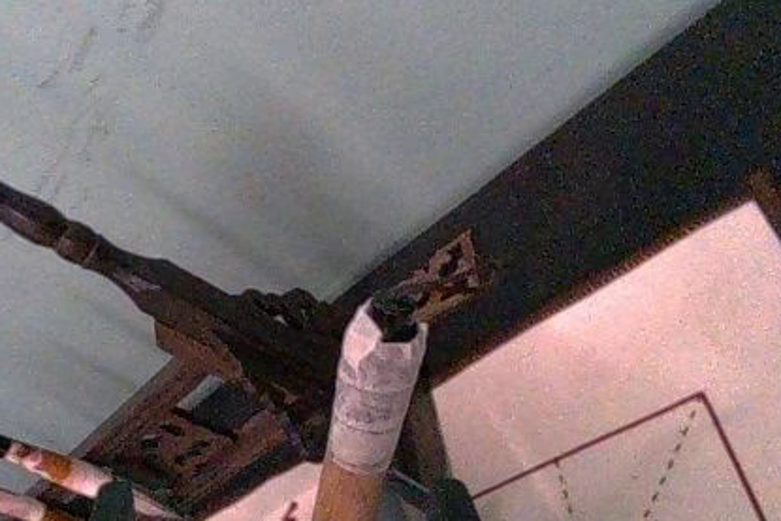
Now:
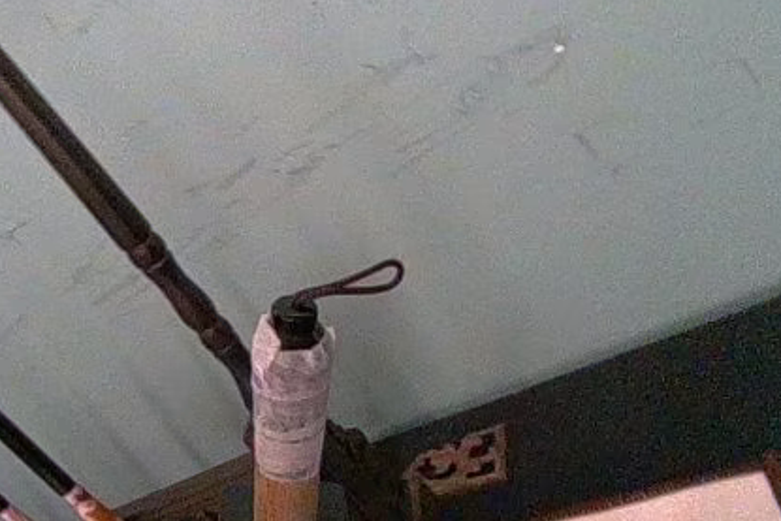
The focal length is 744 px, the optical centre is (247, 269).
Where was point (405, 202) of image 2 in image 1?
[279, 16]
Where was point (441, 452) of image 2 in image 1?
[412, 281]
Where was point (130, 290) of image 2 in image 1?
hidden
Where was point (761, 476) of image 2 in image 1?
[751, 207]
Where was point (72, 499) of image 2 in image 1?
[13, 457]
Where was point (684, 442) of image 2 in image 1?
[662, 192]
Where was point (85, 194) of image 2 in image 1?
out of view
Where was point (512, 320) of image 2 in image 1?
[447, 113]
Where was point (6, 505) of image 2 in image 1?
out of view
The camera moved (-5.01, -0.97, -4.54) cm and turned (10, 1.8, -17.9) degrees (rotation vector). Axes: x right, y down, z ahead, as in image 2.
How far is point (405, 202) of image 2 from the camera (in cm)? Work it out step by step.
Same point in image 1: (279, 16)
Lens distortion: small
Corrected for the turn = (279, 16) rotated by (-10, -1.8, 17.9) degrees = (308, 170)
Disparity in x = 308 - 405 = -97 px
Pixels from centre = 308 - 247 = 61 px
Depth = (focal length * move right - pixels from centre * move ahead) / disparity = (744 * (-5.01) - 61 * (-4.54)) / (-97) = (-3727.44 - (-276.94)) / (-97) = -3450.5 / (-97) = 35.6 cm
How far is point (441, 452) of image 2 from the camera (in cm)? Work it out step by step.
Same point in image 1: (412, 281)
Lens distortion: small
Corrected for the turn = (412, 281) rotated by (-10, -1.8, 17.9) degrees = (359, 458)
Disparity in x = 359 - 441 = -82 px
Pixels from centre = 359 - 247 = 112 px
Depth = (focal length * move right - pixels from centre * move ahead) / disparity = (744 * (-5.01) - 112 * (-4.54)) / (-82) = (-3727.44 - (-508.48)) / (-82) = -3218.96 / (-82) = 39.3 cm
